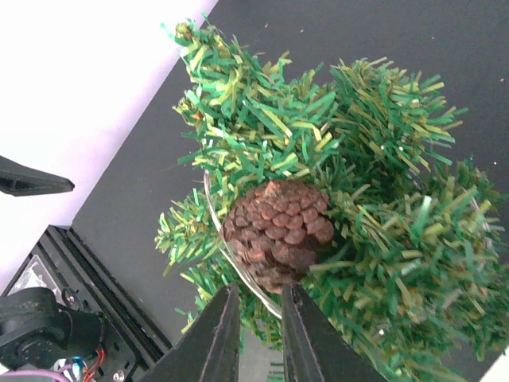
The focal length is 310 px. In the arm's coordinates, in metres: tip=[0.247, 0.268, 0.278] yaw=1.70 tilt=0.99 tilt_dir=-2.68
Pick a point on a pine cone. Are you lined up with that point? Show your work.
Pine cone: at (274, 227)
Where the gripper would land if lowered straight down: (378, 331)
Offset right in the image: about 0.004 m
Offset up in the image: about 0.024 m
Image right, in the arm's axes = (cos(yaw), sin(yaw)) = (cos(1.70), sin(1.70)) = (-0.129, 0.992)
Image up, in the arm's axes = (-sin(yaw), cos(yaw)) = (-0.992, -0.129)
Move = offset right * image right + offset up * image up = 0.004 * (-0.129, 0.992) + 0.024 * (-0.992, -0.129) = (-0.024, 0.001) m
Target = tip + move = (0.247, 0.268) + (-0.024, 0.001) = (0.223, 0.269) m
Length of the move = sqrt((-0.024)^2 + 0.001^2) = 0.024 m
Lined up (within 0.02 m)? 0.024 >= 0.02, so no
